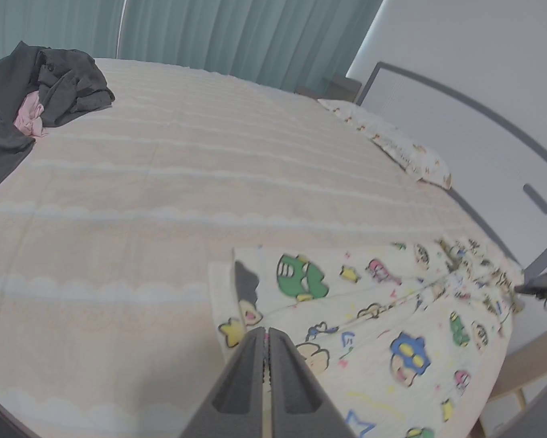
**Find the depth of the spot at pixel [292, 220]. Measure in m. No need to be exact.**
Approximately 0.23 m.

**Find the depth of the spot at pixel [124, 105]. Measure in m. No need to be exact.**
Approximately 0.33 m.

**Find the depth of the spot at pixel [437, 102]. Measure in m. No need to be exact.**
Approximately 0.86 m.

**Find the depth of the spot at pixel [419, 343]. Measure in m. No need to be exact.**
Approximately 0.14 m.

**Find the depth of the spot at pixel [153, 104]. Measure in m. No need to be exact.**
Approximately 0.37 m.

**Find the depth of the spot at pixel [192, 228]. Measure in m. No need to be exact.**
Approximately 0.18 m.

